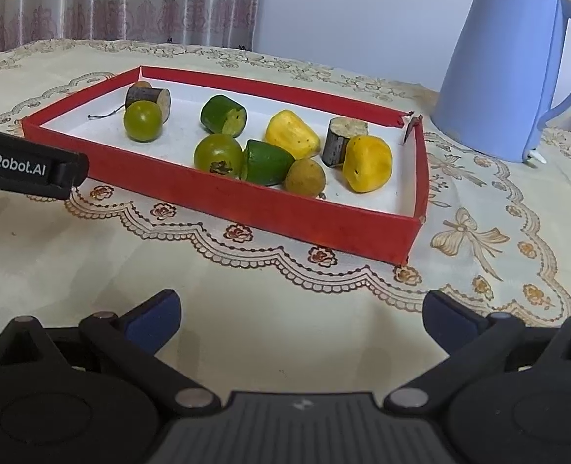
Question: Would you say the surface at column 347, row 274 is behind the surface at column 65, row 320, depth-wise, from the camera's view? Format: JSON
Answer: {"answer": true}

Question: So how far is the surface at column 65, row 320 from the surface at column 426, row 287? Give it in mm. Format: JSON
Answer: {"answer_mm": 196}

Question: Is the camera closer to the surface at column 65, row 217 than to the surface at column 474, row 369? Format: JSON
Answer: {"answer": false}

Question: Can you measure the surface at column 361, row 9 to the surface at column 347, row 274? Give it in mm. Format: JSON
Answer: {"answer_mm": 1115}

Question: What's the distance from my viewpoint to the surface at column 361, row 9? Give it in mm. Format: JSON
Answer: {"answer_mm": 1010}

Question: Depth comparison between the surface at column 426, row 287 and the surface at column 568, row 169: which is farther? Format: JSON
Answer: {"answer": "surface at column 568, row 169"}

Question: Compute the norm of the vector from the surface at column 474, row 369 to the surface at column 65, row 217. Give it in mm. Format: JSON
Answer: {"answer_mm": 236}

